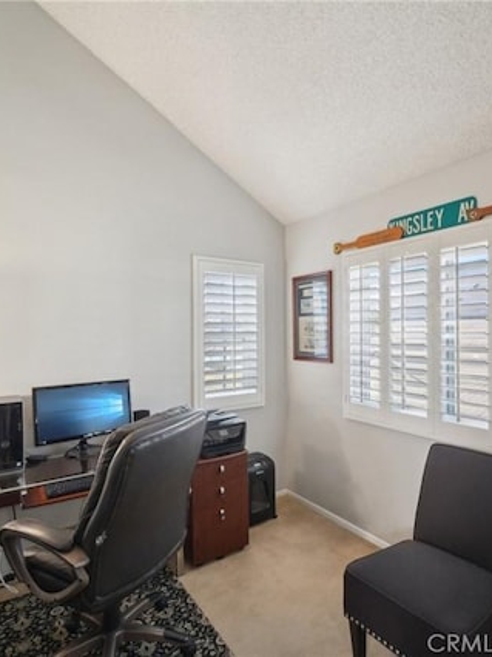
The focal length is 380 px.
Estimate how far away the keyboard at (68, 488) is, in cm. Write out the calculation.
Endpoints: (45, 492), (92, 481)
Actual span ≈ 25.4 cm
Span in the image = sqrt((92 - 45)^2 + (492 - 481)^2) = 48 px
Distance = focal length * actual span / span in the image = 380 * 25.4 / 48 = 201.1 cm
